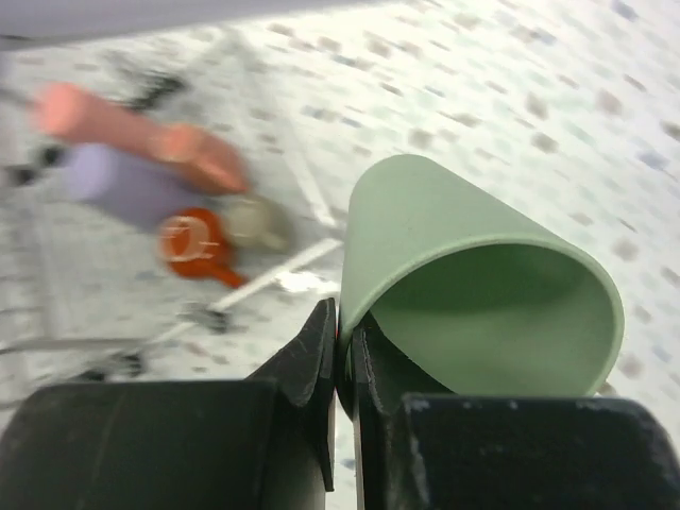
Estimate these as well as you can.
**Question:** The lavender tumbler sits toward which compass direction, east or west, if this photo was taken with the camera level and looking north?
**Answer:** West.

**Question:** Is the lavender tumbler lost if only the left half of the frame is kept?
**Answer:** No.

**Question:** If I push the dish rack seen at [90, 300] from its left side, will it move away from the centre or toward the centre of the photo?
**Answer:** Toward the centre.

